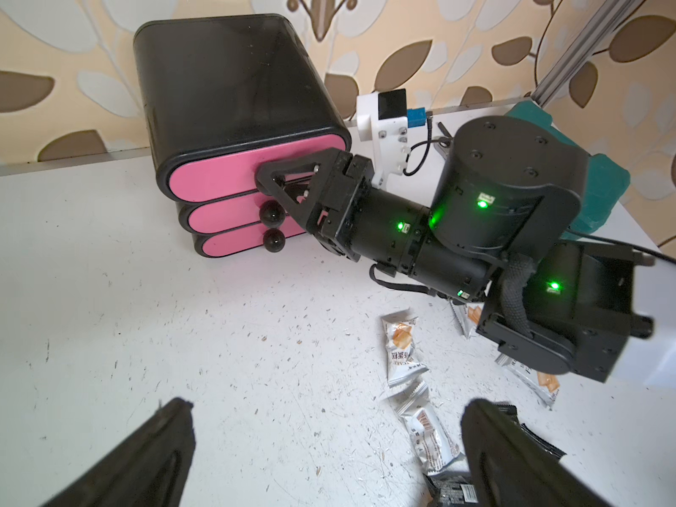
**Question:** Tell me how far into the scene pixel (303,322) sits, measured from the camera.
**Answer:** 37.8 centimetres

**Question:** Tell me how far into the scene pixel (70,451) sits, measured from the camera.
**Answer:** 28.4 centimetres

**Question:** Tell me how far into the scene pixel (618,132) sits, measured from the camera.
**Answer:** 61.4 centimetres

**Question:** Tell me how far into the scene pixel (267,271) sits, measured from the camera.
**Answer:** 39.9 centimetres

